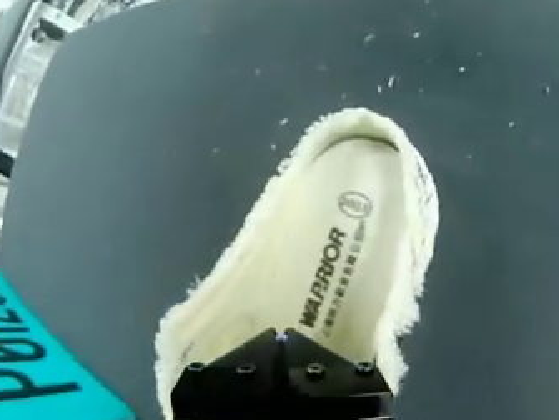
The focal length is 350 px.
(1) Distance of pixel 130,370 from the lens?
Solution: 25.5 cm
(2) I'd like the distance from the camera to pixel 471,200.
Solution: 16.5 cm
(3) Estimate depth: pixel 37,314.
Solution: 34.5 cm
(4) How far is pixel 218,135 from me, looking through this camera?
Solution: 24.7 cm
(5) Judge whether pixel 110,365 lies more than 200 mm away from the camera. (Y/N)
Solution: Y
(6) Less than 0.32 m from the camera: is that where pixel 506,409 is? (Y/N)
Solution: Y
